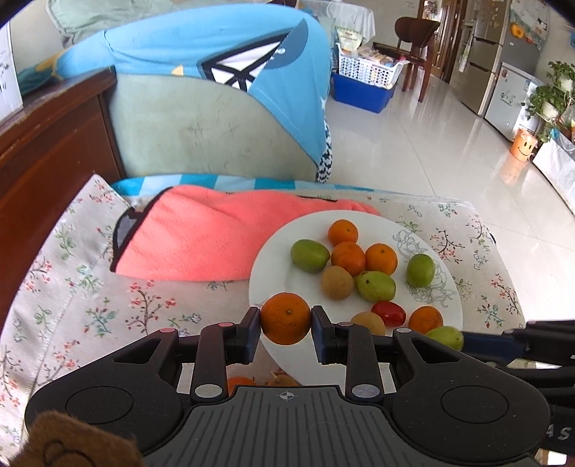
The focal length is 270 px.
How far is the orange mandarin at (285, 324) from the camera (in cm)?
14.8
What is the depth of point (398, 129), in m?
1.364
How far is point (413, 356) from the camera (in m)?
0.072
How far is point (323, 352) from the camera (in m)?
0.099
